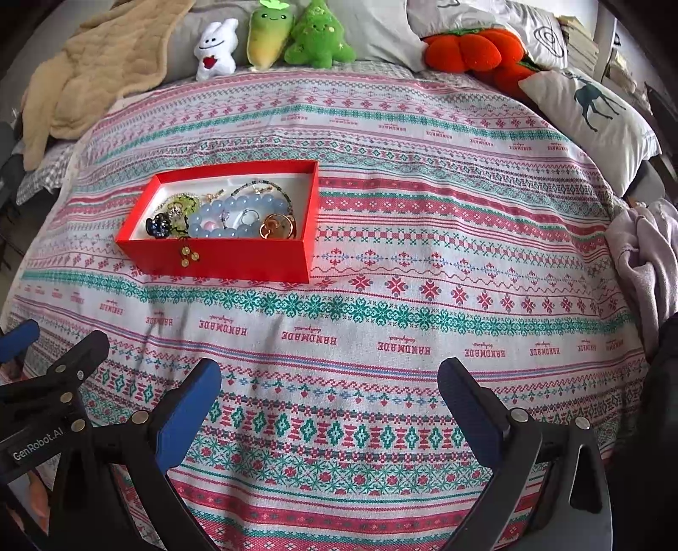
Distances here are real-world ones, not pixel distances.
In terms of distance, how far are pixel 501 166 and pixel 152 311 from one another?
46.7cm

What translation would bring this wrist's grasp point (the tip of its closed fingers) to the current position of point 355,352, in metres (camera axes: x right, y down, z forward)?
(0.016, 0.011, 0.055)

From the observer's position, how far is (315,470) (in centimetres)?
13.6

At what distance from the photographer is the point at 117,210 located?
24.9 centimetres

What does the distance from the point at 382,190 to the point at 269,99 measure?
27.3 cm

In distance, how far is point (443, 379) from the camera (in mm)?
96

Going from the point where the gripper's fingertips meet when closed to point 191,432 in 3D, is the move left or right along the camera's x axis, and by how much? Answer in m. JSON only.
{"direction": "left", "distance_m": 0.051}

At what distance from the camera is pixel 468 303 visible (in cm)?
20.0

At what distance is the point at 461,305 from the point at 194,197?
265 mm

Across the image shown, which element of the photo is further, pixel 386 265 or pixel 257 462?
pixel 386 265

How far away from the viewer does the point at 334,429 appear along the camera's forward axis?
155 mm

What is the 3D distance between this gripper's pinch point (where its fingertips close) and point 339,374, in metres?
0.055

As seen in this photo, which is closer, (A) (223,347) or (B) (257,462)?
(B) (257,462)

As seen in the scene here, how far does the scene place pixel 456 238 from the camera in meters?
0.227

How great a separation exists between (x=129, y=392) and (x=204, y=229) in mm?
159

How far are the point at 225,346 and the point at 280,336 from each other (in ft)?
0.153

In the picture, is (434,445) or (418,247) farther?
(418,247)

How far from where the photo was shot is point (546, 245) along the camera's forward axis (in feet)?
0.748

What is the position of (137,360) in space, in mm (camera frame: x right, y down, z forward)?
(-174, 66, 179)

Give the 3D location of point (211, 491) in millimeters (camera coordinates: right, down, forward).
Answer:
(-84, 144, 126)

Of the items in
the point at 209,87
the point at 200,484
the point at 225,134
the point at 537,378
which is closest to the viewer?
the point at 200,484

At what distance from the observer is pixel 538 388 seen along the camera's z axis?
0.159m

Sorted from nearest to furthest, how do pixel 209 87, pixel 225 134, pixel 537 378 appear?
pixel 537 378, pixel 225 134, pixel 209 87

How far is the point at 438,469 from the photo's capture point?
0.138m

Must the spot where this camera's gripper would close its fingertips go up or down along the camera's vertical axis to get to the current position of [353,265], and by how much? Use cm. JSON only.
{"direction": "up", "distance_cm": 5.5}

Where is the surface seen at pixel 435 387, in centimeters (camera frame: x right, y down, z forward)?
(7.7, 7.5, 17.2)

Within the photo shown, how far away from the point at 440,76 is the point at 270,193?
65.6cm
